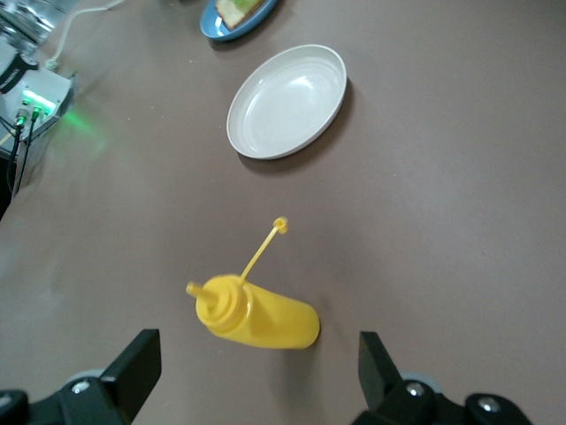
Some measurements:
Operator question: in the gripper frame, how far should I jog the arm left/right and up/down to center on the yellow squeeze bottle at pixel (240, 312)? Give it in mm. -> Shift 21 millimeters to the left and 23 millimeters down.
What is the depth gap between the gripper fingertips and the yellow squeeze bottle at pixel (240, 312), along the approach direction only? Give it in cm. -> It's 8.7 centimeters.
